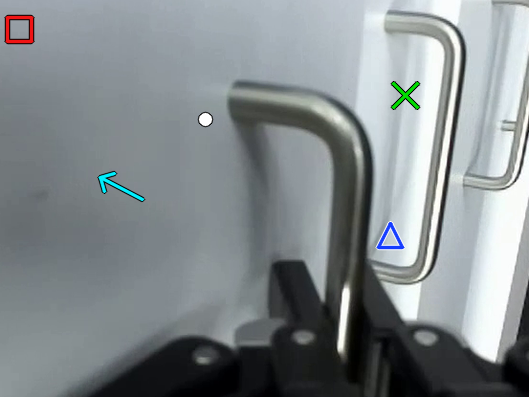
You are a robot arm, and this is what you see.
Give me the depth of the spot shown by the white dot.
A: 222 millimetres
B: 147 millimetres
B
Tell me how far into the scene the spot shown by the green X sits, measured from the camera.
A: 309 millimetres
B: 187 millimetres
A
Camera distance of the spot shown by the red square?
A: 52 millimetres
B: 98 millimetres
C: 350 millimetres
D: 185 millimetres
B
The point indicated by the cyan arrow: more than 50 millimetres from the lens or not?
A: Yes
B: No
A
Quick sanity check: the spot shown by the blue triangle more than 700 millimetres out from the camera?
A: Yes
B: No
B
